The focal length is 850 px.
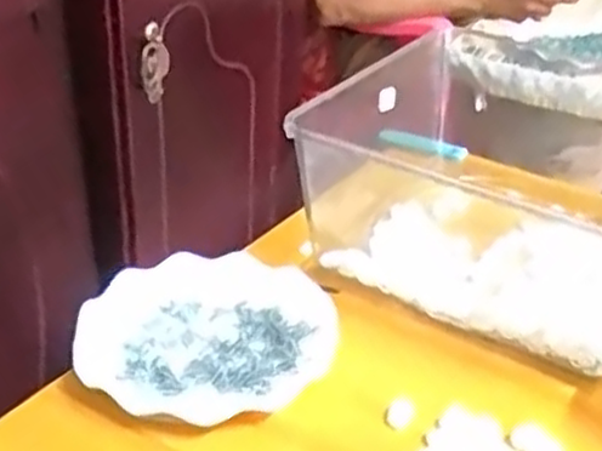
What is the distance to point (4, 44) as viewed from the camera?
79.2cm

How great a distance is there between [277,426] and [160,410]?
0.261 ft

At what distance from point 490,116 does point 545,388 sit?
704 millimetres

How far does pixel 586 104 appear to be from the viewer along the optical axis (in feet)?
3.68

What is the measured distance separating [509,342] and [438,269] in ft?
0.36

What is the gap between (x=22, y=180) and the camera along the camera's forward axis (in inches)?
34.56

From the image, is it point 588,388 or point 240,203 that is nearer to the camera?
point 588,388

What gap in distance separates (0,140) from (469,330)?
19.31 inches

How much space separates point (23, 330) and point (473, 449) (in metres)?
0.57

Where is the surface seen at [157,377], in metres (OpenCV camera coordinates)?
(-0.100, 0.105, 0.591)

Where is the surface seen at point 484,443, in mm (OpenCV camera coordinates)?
(121, 143, 555)

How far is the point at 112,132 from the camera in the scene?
3.048 feet

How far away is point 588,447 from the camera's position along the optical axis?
1.834 ft

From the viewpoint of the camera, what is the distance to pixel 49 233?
923 millimetres

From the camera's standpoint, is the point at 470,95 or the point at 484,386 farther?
the point at 470,95

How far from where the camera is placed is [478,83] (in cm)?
121.1

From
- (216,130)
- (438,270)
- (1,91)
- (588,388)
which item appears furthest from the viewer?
(216,130)

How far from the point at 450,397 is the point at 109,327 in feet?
0.82

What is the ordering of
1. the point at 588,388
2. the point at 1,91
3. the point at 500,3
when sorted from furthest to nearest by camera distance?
the point at 500,3 → the point at 1,91 → the point at 588,388

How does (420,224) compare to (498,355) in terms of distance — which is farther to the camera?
(420,224)

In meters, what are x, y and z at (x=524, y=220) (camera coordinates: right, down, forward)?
(0.212, -0.005, 0.796)

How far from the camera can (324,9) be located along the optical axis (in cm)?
133.3

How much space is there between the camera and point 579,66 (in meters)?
1.16
